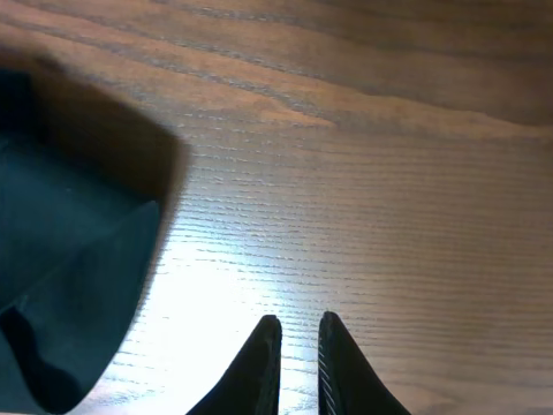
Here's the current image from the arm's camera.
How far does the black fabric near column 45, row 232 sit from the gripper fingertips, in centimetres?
approximately 15.3 cm

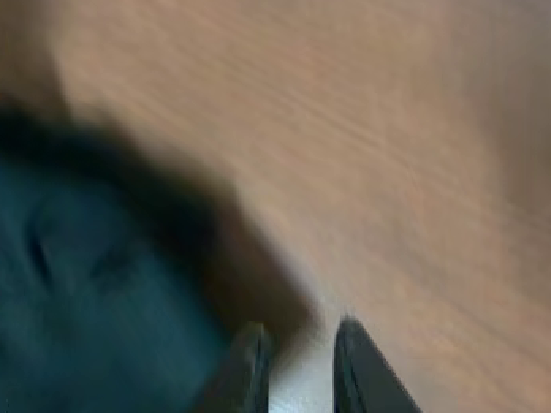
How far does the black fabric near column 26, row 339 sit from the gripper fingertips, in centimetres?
approximately 24.9 cm

